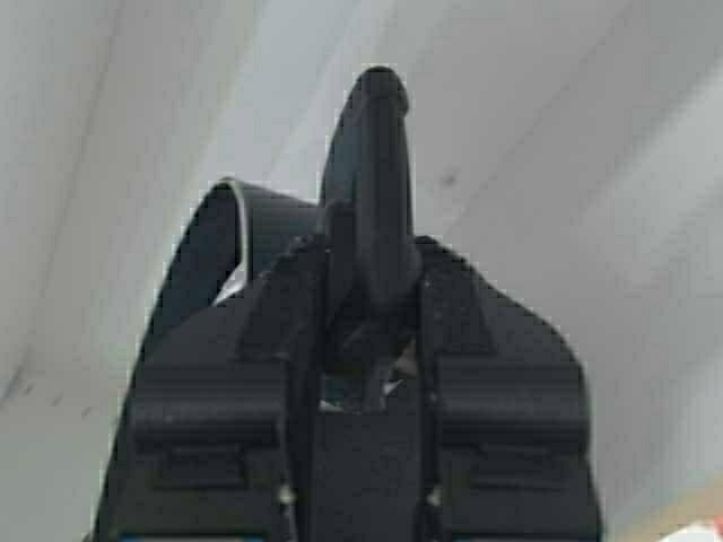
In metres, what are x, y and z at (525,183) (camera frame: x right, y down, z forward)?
(0.092, -0.047, 0.496)

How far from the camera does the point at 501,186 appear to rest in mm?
532

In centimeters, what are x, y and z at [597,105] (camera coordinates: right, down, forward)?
(12.6, -9.0, 44.5)

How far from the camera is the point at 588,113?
45.2 centimetres

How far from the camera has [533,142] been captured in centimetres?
50.5

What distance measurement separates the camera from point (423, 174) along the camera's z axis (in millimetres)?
549

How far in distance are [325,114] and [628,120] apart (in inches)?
8.36

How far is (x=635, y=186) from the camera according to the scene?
37.4 cm

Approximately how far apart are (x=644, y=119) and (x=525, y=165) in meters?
0.122

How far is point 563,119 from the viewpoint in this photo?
18.82 inches

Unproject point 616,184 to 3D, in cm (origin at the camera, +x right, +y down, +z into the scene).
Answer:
(12.2, -3.7, 39.2)

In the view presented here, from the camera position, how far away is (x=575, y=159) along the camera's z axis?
444 millimetres

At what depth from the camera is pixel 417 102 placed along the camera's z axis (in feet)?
1.658

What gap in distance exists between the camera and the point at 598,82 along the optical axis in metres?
0.452
